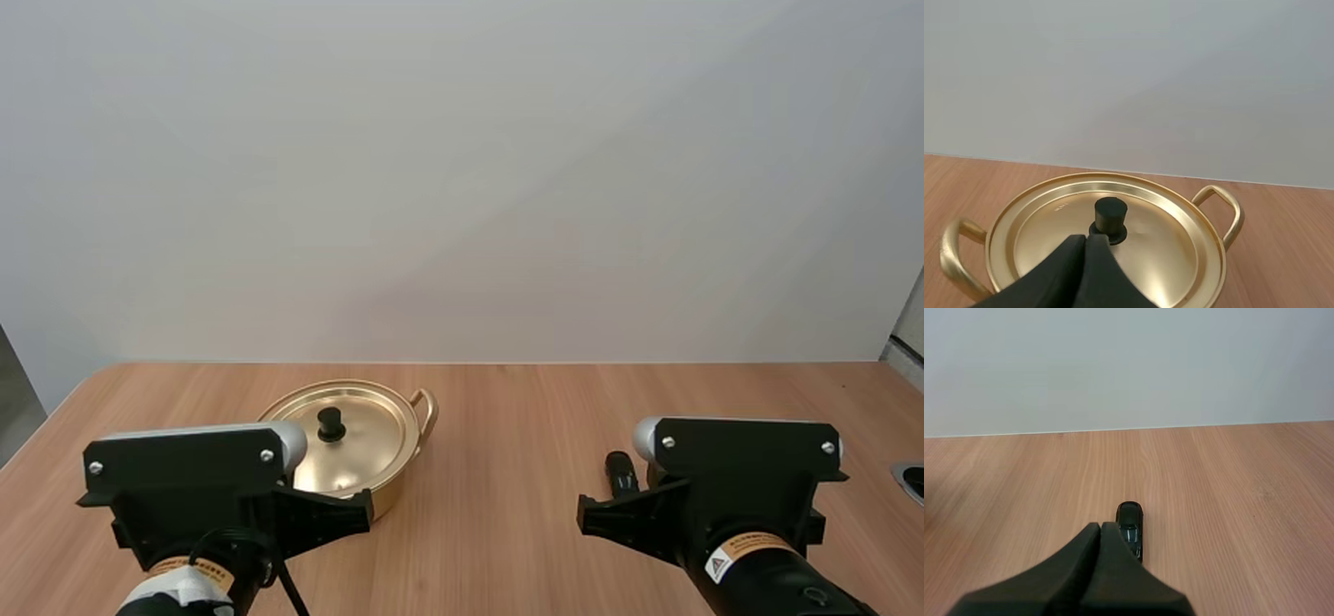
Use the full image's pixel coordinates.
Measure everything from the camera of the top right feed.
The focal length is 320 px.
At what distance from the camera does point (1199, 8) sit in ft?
1.146

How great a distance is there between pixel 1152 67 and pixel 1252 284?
25.3 cm

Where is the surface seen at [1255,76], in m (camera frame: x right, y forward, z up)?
(0.150, 0.387, 0.093)

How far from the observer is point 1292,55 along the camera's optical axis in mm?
378

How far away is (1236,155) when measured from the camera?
1.439 feet

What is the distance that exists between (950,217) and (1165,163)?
267 mm

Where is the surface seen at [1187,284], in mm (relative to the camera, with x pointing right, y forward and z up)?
(38, 205, -85)

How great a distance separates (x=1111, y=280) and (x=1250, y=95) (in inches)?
14.56

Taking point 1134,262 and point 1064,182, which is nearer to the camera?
point 1134,262

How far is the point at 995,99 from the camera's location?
0.387m

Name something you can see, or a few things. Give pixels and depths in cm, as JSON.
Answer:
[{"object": "lid", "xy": [1162, 250], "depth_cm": 22.9}, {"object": "knob", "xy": [1110, 215], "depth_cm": 20.7}]

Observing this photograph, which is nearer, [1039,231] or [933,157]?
[1039,231]

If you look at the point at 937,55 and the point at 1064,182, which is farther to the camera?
the point at 937,55

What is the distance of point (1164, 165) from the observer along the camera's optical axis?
1.448ft

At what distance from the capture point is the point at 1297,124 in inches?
16.53

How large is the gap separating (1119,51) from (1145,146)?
0.412ft

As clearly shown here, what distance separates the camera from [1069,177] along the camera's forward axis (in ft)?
0.946

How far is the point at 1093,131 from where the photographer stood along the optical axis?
413mm
